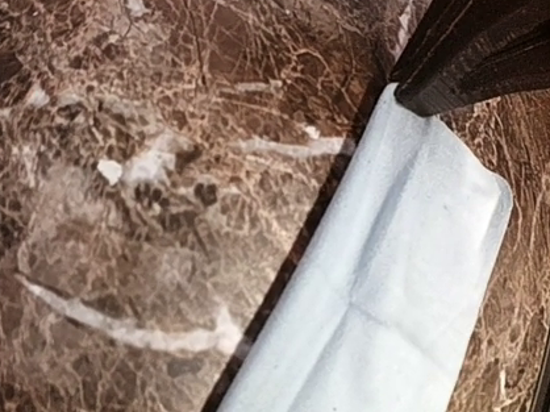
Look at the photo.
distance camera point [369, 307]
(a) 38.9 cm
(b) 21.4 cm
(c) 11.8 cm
(c) 11.8 cm

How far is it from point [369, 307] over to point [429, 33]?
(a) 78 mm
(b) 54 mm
(a) 78 mm

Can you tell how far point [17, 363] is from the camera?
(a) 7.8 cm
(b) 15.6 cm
(a) 7.8 cm

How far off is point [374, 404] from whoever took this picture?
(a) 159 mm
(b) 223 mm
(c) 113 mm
(c) 113 mm

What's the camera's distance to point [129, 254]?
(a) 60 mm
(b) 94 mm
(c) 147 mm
(b) 94 mm

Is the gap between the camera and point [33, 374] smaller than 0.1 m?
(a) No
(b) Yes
(b) Yes

